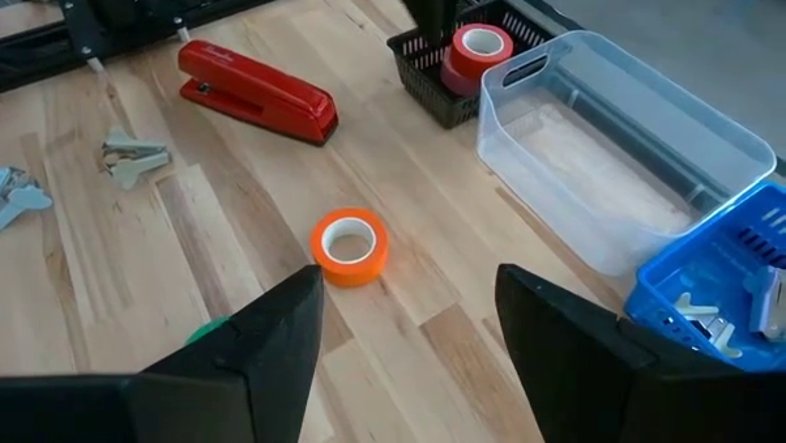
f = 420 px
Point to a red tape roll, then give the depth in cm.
<475, 49>, 44.9 cm
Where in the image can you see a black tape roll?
not found
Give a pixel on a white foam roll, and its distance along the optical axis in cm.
not in this picture
